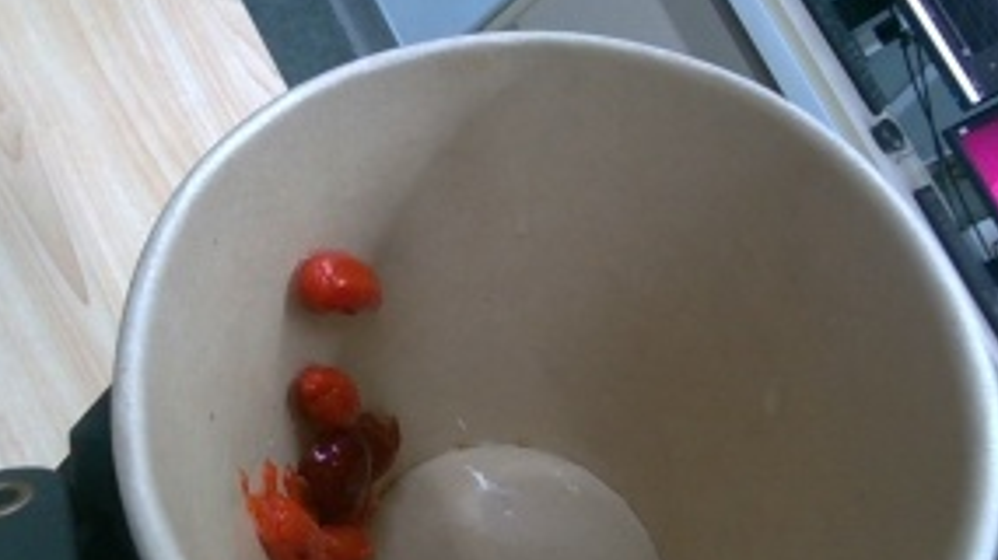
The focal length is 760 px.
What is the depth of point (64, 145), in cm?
35.5
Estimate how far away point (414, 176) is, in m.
0.104
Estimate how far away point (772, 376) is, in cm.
9.5
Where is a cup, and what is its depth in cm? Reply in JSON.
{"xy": [667, 278], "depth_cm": 10.9}
